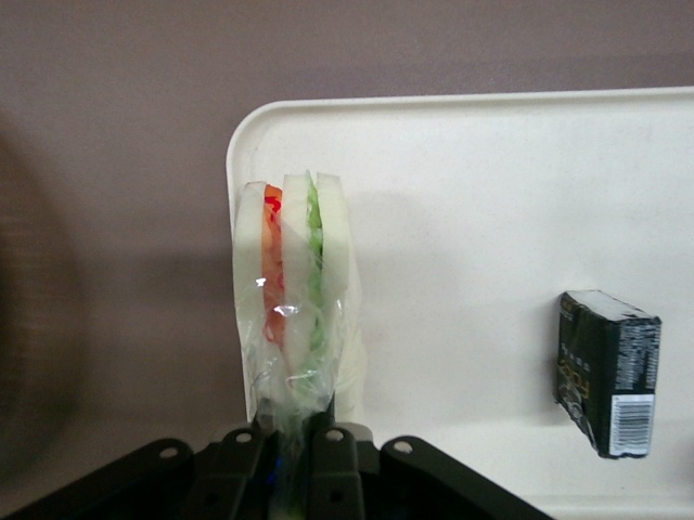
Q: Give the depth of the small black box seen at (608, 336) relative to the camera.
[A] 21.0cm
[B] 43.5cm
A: [A] 21.0cm
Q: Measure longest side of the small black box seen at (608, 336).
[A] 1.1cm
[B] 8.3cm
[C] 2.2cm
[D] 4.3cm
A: [B] 8.3cm
